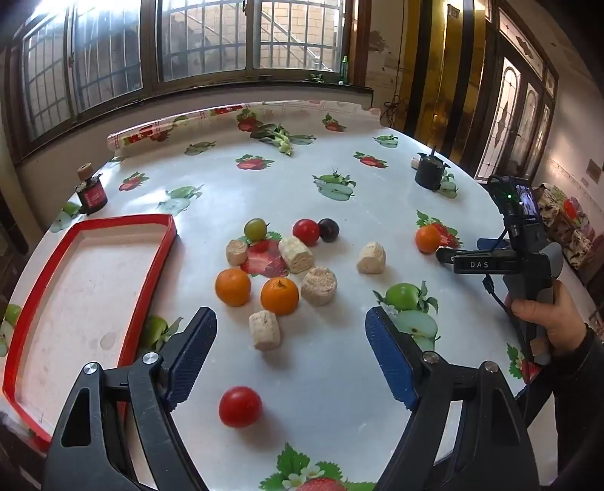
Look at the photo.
additional distance the point at (239,134) beyond the point at (332,406) - 46.8 cm
lens-to-point at (386,234) distance - 32.5 cm
camera-nearest of the point at (173,304) and the point at (145,364) - the point at (145,364)
the point at (152,341) depth - 18.7 cm
